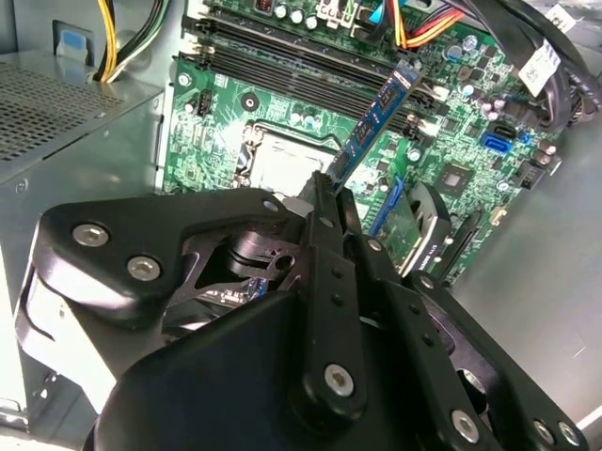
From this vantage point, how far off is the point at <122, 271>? 7.0 cm
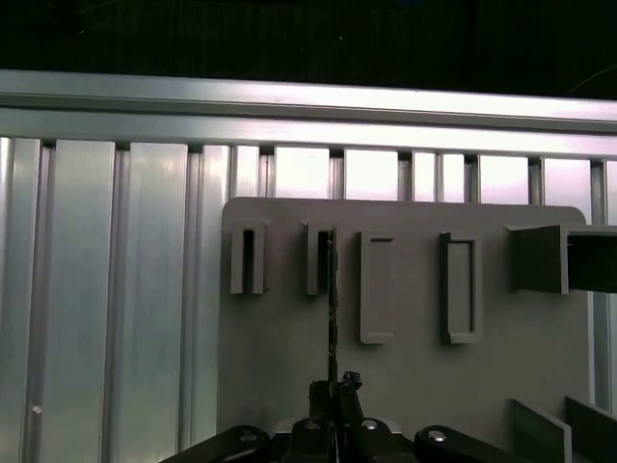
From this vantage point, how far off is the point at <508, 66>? 108.7 cm
